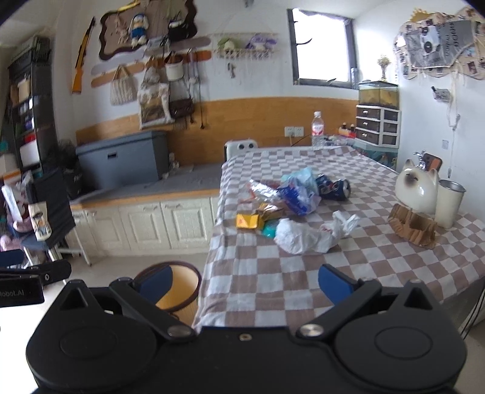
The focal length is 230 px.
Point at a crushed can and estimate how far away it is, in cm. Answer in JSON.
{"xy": [333, 189], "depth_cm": 56.0}
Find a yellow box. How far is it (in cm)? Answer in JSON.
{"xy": [247, 221], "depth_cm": 45.3}
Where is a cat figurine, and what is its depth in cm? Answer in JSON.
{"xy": [418, 189], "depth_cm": 47.1}
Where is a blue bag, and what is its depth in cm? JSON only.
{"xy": [299, 192], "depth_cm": 48.2}
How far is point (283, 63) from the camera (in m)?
1.604
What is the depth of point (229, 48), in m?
1.452
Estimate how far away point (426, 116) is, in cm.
100.6
